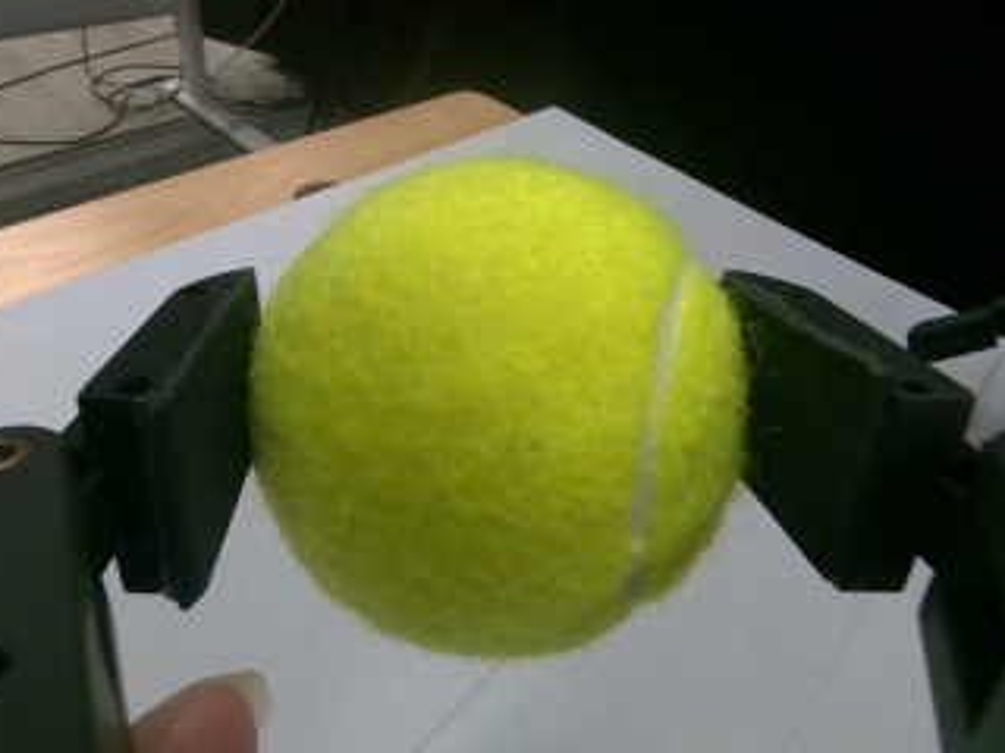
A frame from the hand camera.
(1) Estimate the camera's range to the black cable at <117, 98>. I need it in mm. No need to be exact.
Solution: 1957
